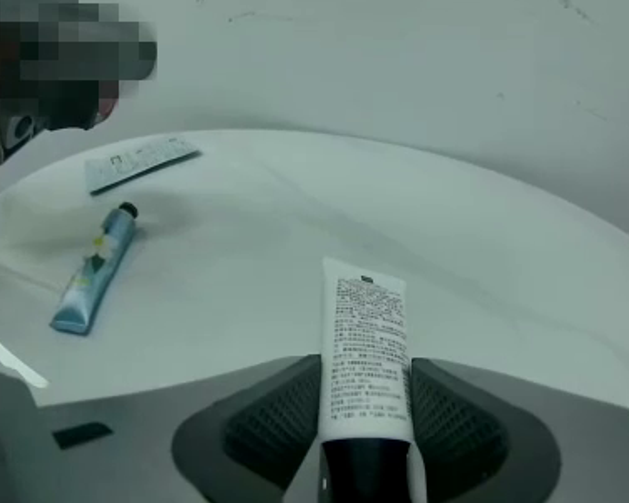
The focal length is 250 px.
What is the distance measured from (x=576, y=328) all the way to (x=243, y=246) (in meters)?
0.30

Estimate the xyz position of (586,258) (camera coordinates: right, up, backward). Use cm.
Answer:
(33.9, -1.6, -20.8)

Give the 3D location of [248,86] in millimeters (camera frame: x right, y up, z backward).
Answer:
(-123, 278, -387)

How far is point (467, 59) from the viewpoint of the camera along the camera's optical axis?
27.6 cm

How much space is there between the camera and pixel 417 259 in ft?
0.68

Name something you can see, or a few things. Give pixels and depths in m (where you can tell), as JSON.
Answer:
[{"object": "small blue tube", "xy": [94, 271]}, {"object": "white makeup tube", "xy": [362, 338], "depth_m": 0.117}]

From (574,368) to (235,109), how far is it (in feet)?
1.87

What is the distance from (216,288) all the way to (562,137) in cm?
57.6

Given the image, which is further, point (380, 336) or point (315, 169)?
point (315, 169)

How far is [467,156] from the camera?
37.8cm

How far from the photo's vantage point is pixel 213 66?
0.37 m

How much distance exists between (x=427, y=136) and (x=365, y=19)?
0.701 ft

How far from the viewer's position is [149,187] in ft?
0.91

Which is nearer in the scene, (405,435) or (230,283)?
(405,435)

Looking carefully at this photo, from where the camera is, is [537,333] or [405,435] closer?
[405,435]

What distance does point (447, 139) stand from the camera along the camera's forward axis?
370mm

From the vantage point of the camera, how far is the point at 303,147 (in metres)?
0.37

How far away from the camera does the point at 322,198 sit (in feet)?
0.88
